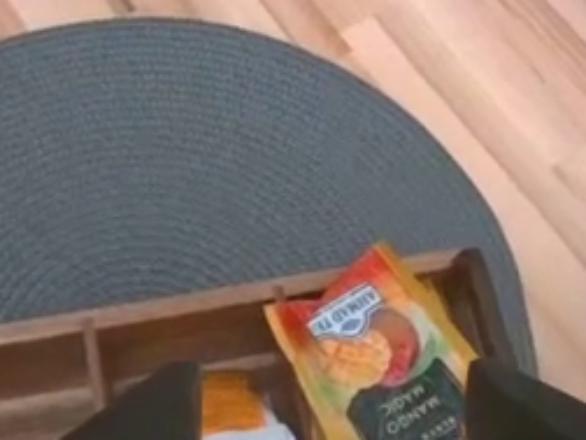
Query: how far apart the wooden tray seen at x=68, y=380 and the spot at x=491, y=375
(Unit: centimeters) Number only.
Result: 25.3
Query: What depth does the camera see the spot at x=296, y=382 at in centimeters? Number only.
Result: 29.0
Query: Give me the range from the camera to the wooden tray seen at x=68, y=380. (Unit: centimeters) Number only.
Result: 31.6
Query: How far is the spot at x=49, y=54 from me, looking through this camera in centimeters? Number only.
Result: 39.0
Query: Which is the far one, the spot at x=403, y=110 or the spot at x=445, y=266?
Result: spot at x=403, y=110
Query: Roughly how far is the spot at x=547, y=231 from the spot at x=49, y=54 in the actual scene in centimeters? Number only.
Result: 27.0
